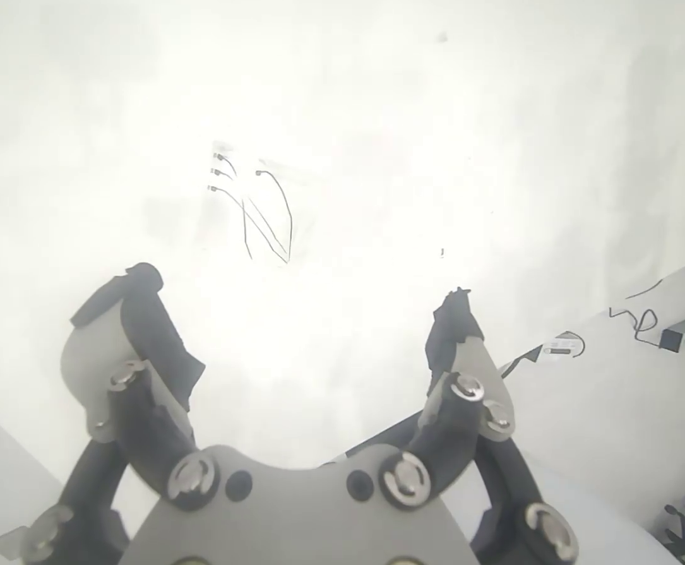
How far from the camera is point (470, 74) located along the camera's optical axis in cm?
30.9

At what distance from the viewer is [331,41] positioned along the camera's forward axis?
0.825 ft

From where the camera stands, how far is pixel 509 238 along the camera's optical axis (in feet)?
1.269

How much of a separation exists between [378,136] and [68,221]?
0.290m

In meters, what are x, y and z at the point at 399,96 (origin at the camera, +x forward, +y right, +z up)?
(0.287, 0.052, 0.181)

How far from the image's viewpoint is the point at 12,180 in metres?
0.186

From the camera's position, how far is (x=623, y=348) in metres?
1.832

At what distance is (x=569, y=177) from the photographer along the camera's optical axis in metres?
0.395

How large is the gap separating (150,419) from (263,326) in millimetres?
230

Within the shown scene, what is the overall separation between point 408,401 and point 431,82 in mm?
376

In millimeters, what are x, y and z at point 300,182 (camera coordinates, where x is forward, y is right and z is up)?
(270, -43, 97)

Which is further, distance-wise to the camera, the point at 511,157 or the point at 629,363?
the point at 629,363

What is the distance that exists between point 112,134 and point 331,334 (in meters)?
0.277

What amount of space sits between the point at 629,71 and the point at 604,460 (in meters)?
2.622

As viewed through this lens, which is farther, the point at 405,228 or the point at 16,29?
the point at 405,228

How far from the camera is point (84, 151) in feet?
0.655

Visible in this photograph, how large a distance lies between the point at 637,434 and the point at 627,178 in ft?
8.504

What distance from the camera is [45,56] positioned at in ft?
0.589

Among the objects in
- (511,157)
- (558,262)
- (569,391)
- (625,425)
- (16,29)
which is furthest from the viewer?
(625,425)

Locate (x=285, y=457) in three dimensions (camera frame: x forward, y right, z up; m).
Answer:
(0.348, -0.076, -0.223)

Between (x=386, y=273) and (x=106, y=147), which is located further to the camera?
(x=386, y=273)

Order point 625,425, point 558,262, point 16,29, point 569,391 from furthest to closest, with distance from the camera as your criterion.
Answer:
point 625,425, point 569,391, point 558,262, point 16,29

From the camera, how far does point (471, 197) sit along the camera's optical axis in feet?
1.147
